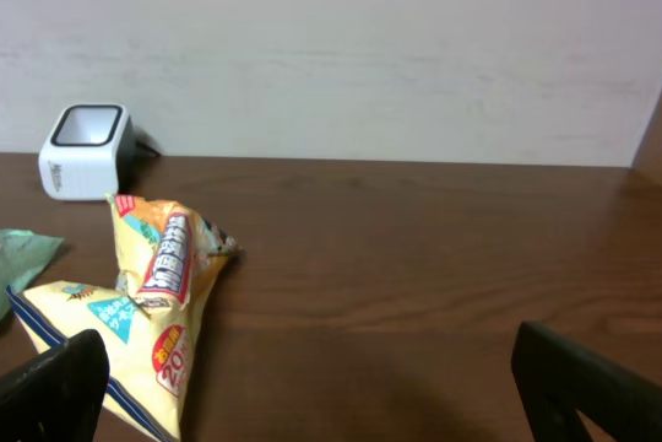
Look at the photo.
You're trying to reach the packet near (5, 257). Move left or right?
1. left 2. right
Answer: 1
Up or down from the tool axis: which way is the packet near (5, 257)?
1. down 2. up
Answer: 1
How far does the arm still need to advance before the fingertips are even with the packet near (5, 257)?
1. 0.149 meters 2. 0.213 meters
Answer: 2
